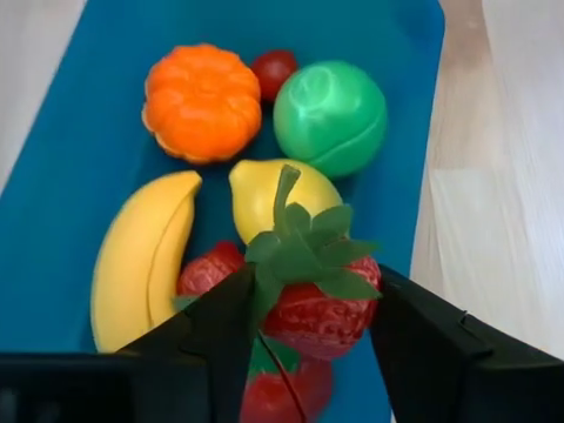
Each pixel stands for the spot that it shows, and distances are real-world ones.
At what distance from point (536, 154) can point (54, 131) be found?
0.738ft

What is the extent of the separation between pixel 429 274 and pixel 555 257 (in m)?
0.066

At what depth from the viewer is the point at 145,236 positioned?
0.144 m

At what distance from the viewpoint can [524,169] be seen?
20.0 centimetres

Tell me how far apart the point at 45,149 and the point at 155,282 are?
5.8 centimetres

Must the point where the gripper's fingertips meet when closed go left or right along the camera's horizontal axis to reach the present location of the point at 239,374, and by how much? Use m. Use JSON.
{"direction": "left", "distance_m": 0.018}

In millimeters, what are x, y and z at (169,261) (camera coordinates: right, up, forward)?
(-43, -19, 145)

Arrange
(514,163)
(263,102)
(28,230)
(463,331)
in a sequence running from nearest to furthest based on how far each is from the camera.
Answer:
1. (463,331)
2. (28,230)
3. (263,102)
4. (514,163)

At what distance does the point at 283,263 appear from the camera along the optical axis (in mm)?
91

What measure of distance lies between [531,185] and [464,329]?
0.548ft

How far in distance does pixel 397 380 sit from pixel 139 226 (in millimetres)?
106

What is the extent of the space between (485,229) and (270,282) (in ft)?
0.467

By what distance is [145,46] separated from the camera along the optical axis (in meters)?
0.163

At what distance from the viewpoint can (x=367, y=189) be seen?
0.571ft

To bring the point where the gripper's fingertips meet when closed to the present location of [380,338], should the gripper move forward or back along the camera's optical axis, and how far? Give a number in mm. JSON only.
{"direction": "back", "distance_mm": 18}

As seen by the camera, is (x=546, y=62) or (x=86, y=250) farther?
(x=546, y=62)

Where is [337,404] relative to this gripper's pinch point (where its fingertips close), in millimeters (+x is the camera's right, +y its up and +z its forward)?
(13, -57, 42)

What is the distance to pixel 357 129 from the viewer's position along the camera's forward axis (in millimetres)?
151

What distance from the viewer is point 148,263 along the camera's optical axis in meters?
0.141

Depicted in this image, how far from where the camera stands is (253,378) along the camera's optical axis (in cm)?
12.4

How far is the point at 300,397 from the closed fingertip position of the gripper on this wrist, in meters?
0.043

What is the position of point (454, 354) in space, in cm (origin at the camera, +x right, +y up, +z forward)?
(2.8, -2.3, 6.1)

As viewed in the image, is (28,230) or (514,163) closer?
(28,230)

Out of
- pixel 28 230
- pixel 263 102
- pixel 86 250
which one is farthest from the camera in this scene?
pixel 263 102

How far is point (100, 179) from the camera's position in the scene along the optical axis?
15.3 cm

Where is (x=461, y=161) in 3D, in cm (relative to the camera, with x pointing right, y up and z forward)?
(9.3, 2.6, 19.9)

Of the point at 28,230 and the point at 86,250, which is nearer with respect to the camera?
the point at 28,230
